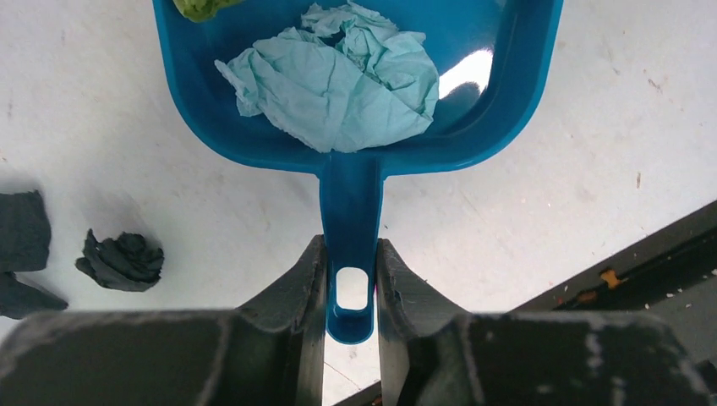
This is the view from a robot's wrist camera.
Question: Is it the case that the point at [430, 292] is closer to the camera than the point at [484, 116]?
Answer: Yes

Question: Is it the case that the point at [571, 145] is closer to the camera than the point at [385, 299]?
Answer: No

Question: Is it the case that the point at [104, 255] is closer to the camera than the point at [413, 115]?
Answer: No

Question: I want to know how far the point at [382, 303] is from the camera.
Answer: The image puts the point at [382, 303] at a depth of 0.110 m.

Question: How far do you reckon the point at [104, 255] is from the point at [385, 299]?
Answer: The 3D distance between the point at [104, 255] and the point at [385, 299] comes to 0.169 m.

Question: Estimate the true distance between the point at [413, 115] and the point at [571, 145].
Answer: The distance separating the point at [413, 115] and the point at [571, 145] is roughly 0.087 m.

